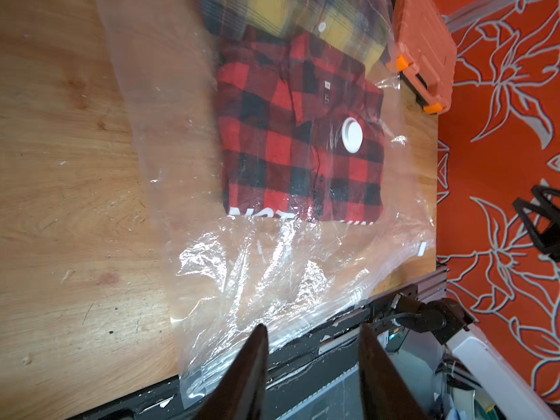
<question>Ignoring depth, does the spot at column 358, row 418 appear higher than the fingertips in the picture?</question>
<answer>no</answer>
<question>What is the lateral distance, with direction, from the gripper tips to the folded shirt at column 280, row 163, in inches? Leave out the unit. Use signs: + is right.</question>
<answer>-1.6</answer>
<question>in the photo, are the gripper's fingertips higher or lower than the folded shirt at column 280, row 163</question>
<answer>lower</answer>
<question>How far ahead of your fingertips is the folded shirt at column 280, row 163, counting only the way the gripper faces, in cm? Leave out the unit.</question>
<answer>24.6</answer>
